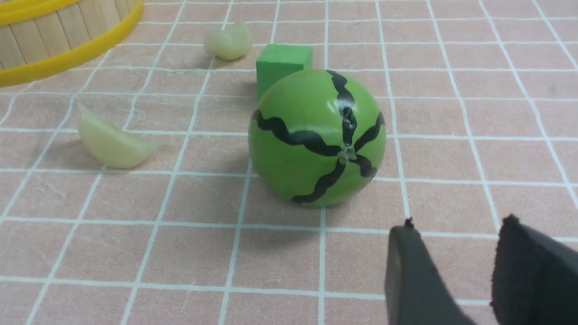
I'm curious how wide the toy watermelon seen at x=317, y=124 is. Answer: I'd put it at 2.9 in.
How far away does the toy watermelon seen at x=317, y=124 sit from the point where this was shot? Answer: I'd say 9.0 in.
